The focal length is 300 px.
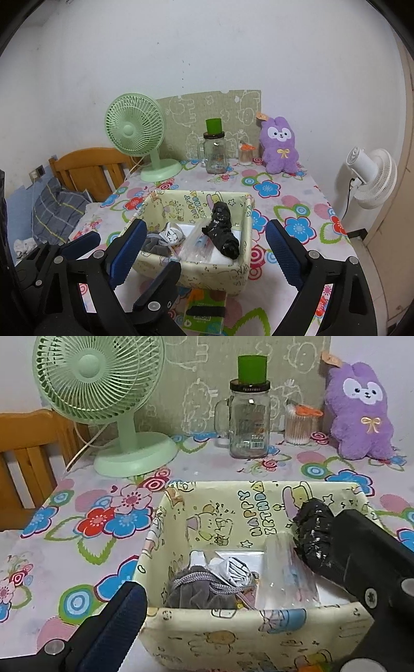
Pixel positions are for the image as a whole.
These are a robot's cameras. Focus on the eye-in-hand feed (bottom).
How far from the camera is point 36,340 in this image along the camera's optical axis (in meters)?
0.354

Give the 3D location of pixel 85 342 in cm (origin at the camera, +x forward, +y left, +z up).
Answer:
(35.4, 18.3, 22.3)

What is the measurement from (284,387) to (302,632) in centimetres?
55.3

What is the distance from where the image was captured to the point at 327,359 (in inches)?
21.10

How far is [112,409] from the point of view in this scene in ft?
1.439

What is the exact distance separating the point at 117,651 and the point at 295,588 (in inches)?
6.85

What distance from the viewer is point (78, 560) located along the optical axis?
13.96 inches

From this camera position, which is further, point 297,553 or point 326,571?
point 297,553

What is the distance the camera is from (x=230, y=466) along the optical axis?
20.76 inches

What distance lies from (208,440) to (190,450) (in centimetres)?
5.7

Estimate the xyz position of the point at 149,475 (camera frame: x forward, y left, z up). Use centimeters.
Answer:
(52.0, 10.2, 4.9)

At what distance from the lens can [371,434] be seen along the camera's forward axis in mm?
492

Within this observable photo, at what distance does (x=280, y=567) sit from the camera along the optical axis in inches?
9.67

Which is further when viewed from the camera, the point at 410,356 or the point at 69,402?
the point at 410,356

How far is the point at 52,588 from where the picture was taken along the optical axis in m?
0.318

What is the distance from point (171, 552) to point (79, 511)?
0.252m

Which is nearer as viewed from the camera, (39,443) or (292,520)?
(292,520)

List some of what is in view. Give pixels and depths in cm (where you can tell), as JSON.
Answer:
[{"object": "purple plush bunny", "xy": [361, 412], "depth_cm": 49.3}, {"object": "pale yellow cartoon fabric basket", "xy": [261, 640], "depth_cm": 17.8}, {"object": "cotton-swab box", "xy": [300, 424], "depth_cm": 55.9}, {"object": "grey drawstring pouch", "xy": [198, 591], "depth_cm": 22.3}, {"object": "clear plastic bag", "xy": [285, 574]}, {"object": "green desk fan", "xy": [101, 375], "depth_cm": 38.3}]
